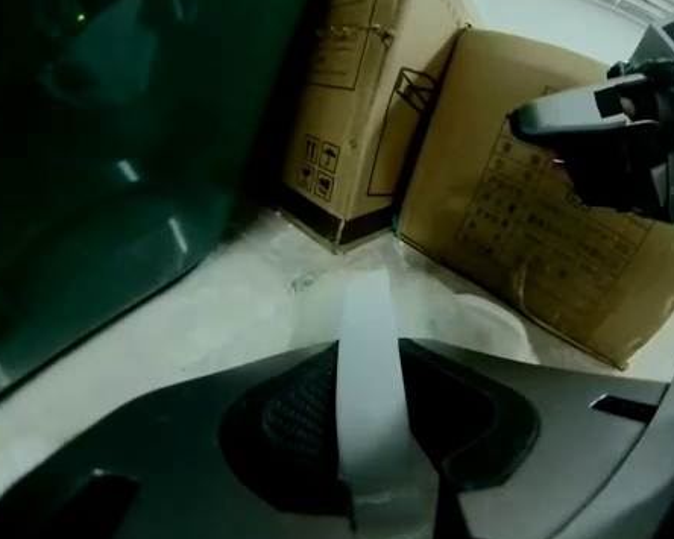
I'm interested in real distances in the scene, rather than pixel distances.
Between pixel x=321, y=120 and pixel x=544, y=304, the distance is 498 mm.
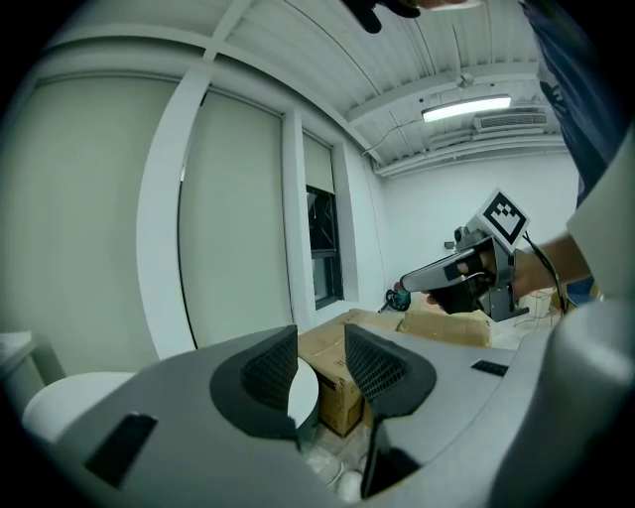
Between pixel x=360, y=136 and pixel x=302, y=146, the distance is 1122 mm.
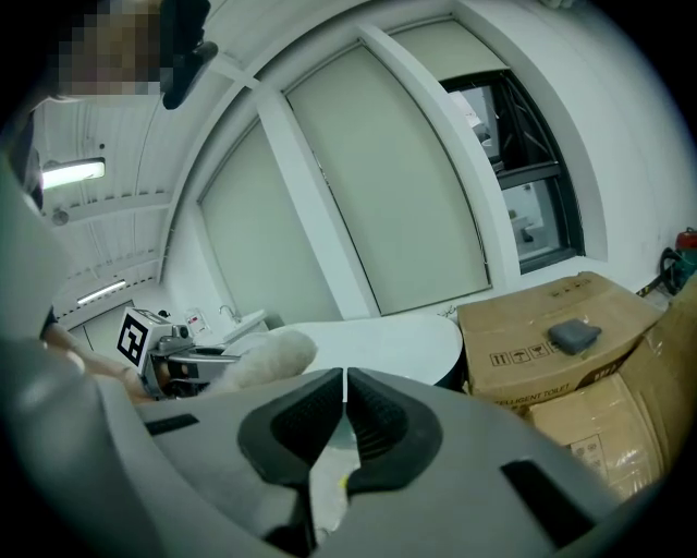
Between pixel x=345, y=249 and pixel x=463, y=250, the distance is 715 mm.
